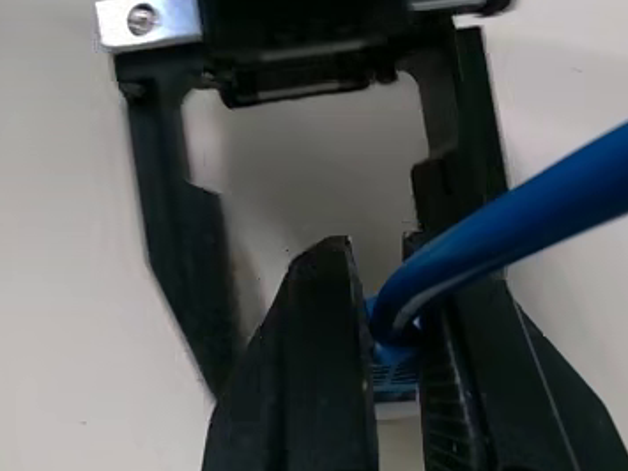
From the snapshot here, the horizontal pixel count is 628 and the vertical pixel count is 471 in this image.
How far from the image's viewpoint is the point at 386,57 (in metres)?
0.142

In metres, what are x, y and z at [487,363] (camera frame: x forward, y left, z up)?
(0.068, -0.017, -0.012)

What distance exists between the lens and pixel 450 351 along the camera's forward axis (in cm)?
7.0

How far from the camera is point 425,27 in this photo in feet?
0.436

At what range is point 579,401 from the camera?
0.218 ft

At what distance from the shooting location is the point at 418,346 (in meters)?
0.080

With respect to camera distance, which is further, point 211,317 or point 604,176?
point 211,317

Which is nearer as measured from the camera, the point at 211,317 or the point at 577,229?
the point at 577,229

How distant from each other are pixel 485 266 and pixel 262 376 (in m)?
0.024

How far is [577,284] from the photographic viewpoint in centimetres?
16.7

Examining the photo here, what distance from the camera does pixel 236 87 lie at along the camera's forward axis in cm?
13.7

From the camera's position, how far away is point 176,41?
0.120 meters

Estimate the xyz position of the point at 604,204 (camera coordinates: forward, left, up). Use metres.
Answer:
(0.051, -0.021, 0.002)

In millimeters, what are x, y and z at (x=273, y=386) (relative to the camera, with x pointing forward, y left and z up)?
(69, 4, -15)

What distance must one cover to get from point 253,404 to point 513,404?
24 mm

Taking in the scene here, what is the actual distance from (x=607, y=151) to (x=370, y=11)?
73mm

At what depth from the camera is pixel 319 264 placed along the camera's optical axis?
0.269ft

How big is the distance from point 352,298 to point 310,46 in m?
0.056

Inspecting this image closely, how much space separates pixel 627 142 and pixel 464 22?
14.8 cm

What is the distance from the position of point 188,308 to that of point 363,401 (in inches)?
2.37
